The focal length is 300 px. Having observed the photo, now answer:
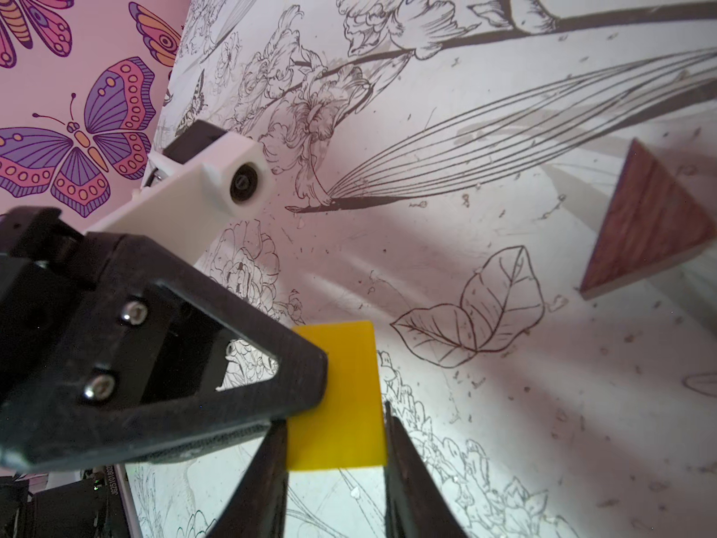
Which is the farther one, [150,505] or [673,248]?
[150,505]

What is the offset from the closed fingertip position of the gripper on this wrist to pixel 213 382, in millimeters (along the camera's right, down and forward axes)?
(-57, -3, 34)

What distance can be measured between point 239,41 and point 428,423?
0.373 meters

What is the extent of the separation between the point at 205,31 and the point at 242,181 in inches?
14.61

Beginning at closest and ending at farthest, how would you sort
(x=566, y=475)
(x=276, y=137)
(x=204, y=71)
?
(x=566, y=475)
(x=276, y=137)
(x=204, y=71)

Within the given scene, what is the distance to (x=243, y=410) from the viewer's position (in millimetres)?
84

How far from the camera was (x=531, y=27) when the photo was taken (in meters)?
0.135

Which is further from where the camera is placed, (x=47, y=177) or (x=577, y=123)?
(x=47, y=177)

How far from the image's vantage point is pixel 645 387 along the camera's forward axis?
10.0 centimetres

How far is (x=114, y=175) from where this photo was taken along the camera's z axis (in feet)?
1.615

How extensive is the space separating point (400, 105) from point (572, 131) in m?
0.085

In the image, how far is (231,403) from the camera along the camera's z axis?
0.084 m

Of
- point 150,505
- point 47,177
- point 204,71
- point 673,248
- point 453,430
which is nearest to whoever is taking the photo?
point 673,248

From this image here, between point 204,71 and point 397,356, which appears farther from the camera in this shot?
point 204,71

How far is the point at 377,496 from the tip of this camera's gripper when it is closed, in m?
0.073

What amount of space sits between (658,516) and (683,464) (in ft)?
0.052

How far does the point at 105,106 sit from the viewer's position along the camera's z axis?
1.500 feet

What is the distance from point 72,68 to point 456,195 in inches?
23.83

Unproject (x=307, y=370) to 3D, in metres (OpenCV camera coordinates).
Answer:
(-0.016, 0.029, 0.091)

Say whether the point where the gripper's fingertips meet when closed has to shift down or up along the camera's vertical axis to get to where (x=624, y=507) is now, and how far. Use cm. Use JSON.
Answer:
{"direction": "down", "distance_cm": 1.8}

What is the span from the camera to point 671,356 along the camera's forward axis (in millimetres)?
98

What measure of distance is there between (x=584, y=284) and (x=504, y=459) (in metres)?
0.069

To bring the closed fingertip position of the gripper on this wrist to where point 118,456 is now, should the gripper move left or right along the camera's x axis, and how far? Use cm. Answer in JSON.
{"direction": "left", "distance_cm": 5.6}

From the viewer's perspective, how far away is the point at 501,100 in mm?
138

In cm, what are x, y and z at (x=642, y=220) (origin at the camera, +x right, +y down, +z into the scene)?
(7.3, -1.2, 8.4)

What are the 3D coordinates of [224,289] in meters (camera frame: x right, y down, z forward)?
(-0.045, 0.006, 0.099)

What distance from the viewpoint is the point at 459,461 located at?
12.8 cm
